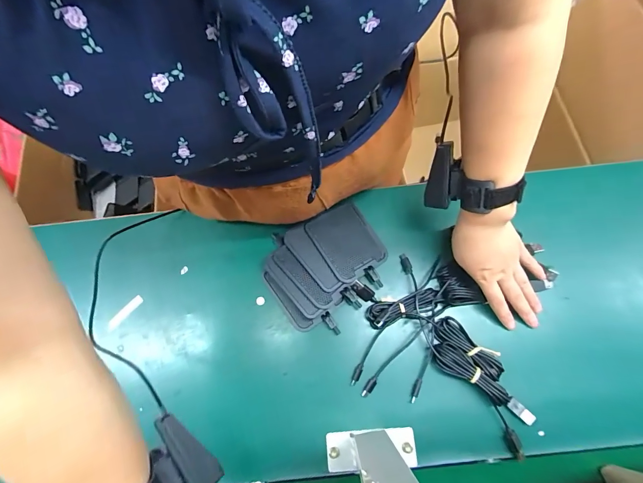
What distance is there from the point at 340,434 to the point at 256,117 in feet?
1.22

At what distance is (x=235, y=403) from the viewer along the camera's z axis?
1.424ft

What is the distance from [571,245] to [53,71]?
732 mm

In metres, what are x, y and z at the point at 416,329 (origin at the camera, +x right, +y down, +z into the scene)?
(0.121, 0.113, 0.441)

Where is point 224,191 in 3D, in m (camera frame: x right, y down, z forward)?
(-0.100, -0.051, 0.353)

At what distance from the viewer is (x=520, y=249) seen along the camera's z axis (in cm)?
40.8

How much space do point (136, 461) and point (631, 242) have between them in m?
0.70

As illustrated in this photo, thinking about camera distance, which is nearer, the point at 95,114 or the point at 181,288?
the point at 95,114

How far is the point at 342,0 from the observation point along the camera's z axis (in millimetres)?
148

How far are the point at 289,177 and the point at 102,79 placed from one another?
201mm

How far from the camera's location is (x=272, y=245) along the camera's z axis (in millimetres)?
472

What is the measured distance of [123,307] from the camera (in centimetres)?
45.1

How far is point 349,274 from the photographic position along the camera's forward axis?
0.45m

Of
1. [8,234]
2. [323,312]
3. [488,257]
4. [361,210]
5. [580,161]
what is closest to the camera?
[8,234]

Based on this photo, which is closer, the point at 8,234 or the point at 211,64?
the point at 211,64

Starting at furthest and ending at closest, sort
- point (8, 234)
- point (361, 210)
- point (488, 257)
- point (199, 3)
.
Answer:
point (361, 210), point (488, 257), point (8, 234), point (199, 3)

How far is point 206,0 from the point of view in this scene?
135 millimetres

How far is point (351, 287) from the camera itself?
0.44 metres

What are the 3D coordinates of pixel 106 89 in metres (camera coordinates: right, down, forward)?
(-0.090, -0.063, 0.143)

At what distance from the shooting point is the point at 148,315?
45.6cm

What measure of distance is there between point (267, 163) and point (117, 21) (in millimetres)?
177

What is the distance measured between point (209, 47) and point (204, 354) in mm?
396

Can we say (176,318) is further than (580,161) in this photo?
No
